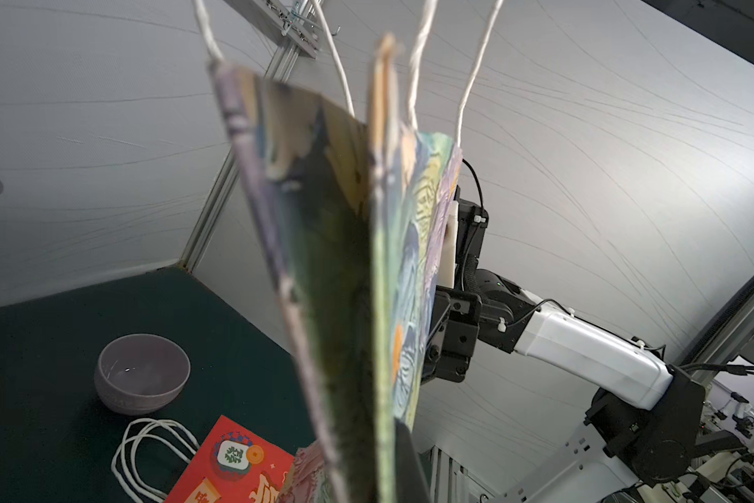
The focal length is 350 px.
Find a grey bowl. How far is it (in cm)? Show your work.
Pixel: (141, 370)
Endpoints: (142, 334), (142, 414)
Apparent span = 414 - 334 = 80 px
True span ≈ 11.4 cm
Depth = focal length × true span / apparent span = 350 × 11.4 / 80 = 49.9 cm
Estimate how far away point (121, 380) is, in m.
0.49
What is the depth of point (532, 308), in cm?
36.0
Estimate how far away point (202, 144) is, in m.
0.72
